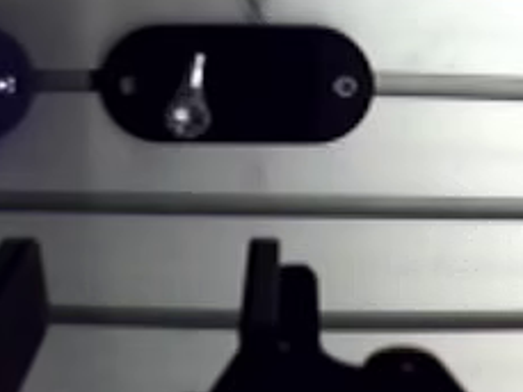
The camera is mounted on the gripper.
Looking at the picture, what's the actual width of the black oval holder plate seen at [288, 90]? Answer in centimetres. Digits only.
4.4
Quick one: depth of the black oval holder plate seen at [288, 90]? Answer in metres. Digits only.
0.329
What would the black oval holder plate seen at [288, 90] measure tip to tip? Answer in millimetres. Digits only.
106
